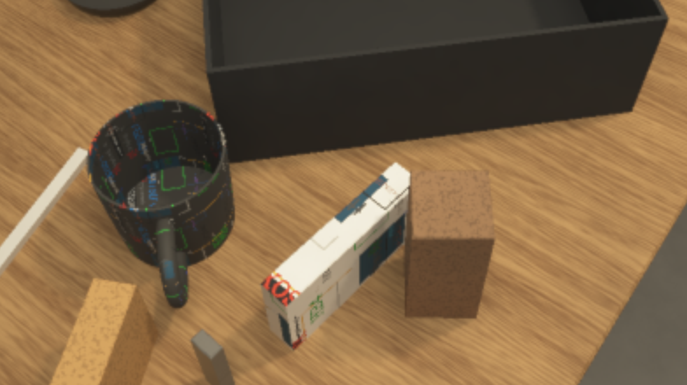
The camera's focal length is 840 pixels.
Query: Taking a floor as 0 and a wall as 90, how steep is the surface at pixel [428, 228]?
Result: 2 deg
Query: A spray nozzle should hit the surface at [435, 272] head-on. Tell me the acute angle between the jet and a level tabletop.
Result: 0 deg
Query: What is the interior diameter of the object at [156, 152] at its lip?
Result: 7.5 cm
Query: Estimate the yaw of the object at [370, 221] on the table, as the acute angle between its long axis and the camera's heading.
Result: 46 deg
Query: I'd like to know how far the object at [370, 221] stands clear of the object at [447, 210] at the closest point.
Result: 0.5 cm
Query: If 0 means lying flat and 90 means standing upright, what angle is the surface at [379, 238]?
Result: 90 deg
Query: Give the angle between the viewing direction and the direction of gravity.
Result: 33 deg
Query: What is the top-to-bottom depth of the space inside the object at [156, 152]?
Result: 6.5 cm
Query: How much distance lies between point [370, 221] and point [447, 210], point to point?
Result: 5.5 cm
